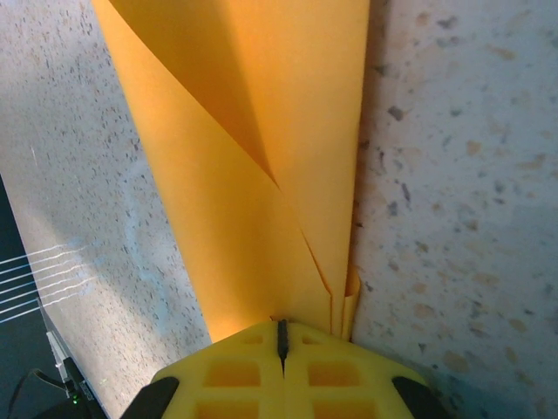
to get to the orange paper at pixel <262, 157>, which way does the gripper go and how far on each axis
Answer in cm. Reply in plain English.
Head 0.5 cm to the left, 4.9 cm up and 0.7 cm forward.
